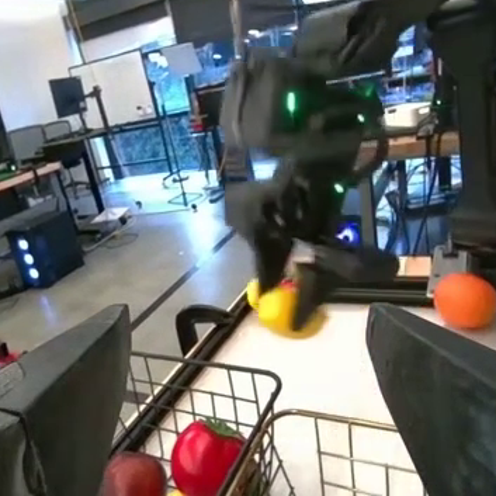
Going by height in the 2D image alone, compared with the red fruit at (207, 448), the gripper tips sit higher.
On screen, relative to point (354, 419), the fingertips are higher.
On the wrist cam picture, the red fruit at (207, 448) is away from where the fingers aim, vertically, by 0.24 m down.
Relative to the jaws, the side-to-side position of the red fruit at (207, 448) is 0.01 m left.
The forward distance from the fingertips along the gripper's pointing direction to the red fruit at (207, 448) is 0.21 m.
